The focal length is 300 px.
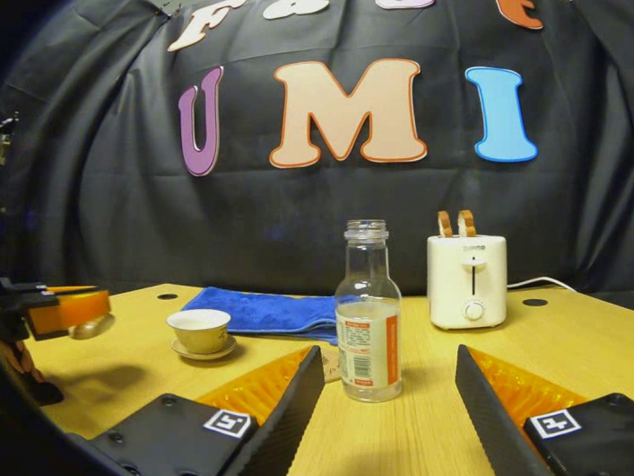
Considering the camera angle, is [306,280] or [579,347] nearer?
[579,347]

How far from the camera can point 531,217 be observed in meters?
0.547

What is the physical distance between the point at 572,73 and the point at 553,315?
2.645 ft

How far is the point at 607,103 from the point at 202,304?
122.4cm

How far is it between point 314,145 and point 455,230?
413 millimetres

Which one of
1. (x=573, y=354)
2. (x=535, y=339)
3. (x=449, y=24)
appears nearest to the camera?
(x=573, y=354)

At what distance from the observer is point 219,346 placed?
359 millimetres

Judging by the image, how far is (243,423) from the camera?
0.248 feet

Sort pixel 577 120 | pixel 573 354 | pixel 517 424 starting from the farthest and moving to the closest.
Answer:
pixel 577 120 > pixel 573 354 > pixel 517 424

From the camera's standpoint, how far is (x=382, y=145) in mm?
626

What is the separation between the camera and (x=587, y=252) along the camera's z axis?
504 millimetres

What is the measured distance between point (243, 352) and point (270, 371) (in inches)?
12.42

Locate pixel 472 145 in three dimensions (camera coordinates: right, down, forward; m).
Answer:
(0.360, -0.256, 0.576)

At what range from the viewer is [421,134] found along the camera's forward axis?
60.3 centimetres

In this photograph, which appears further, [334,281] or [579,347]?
[334,281]

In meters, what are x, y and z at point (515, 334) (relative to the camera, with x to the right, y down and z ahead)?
(0.304, 0.185, 0.354)

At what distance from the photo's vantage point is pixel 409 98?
597 millimetres

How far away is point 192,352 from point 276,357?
124mm

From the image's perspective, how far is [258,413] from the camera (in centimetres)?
9.1

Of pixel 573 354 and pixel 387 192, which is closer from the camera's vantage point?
pixel 573 354

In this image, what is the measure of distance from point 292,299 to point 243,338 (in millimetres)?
158

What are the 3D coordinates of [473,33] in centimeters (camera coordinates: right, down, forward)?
(39.7, -68.5, 53.8)

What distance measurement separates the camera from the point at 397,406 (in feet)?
0.786
